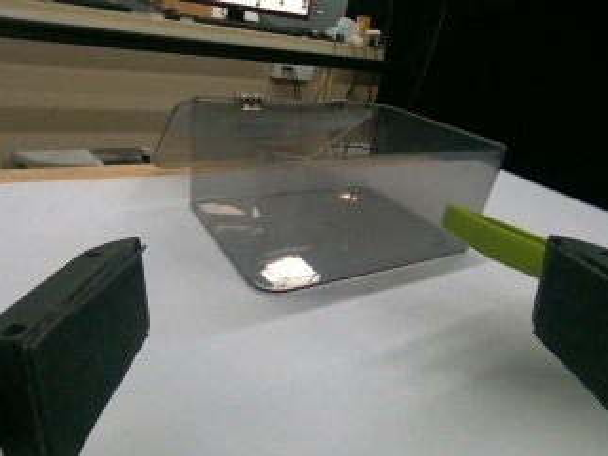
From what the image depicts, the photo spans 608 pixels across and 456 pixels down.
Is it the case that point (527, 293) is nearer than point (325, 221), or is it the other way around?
point (325, 221)

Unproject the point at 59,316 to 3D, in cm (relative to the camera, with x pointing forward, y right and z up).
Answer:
(6.1, -3.7, -1.3)

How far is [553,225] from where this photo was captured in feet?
1.584

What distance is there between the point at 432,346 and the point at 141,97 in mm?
1389

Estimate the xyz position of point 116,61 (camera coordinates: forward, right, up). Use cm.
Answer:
(128.7, -59.4, 52.8)

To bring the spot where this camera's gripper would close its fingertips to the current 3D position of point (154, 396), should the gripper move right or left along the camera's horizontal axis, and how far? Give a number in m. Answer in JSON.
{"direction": "left", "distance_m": 0.078}

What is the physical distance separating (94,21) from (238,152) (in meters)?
1.236

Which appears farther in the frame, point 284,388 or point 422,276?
point 422,276

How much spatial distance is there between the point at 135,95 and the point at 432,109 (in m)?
1.089

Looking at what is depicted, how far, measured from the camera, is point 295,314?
266mm

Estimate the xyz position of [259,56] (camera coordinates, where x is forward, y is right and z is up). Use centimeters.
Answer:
(119.9, -13.1, 50.3)

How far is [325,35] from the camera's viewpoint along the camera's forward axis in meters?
1.856

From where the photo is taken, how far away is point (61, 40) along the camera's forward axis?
0.926m

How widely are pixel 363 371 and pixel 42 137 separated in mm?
1408

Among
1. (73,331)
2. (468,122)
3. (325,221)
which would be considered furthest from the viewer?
(468,122)

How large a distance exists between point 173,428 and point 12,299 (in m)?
0.136

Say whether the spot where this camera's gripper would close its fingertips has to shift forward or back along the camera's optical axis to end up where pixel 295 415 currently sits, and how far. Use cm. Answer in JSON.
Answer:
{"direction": "forward", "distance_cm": 8.3}

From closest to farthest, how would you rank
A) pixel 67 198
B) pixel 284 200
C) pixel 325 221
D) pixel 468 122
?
pixel 284 200
pixel 325 221
pixel 67 198
pixel 468 122

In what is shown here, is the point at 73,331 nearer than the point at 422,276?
Yes

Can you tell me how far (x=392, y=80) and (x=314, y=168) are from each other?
148.6 cm

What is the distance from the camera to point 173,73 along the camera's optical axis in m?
1.395

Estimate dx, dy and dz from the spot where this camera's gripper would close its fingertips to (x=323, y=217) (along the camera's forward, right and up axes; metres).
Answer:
(0.157, 0.006, 0.014)

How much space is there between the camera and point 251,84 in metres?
1.558

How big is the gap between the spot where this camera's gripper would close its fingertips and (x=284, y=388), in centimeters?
12.4

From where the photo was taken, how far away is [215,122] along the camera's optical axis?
0.965 ft

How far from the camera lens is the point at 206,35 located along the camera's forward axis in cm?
134.9

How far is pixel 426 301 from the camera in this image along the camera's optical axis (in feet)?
0.994
